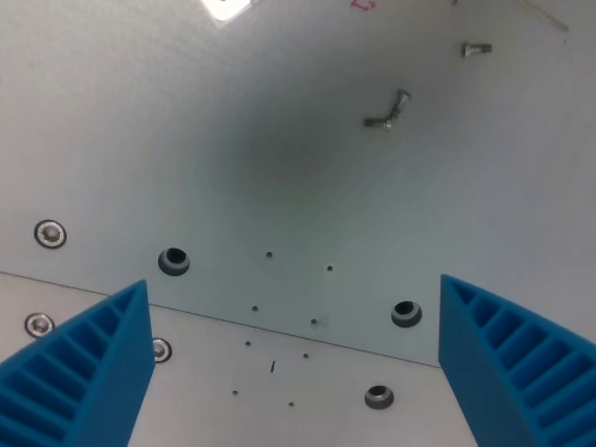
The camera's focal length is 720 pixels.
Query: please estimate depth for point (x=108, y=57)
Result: 295 mm.
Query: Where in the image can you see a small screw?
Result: (x=476, y=49)
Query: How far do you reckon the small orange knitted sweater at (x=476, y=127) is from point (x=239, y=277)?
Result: I don't see any small orange knitted sweater in this image.
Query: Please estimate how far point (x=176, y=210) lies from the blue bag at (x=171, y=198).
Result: This image doesn't seem to have a blue bag in it.
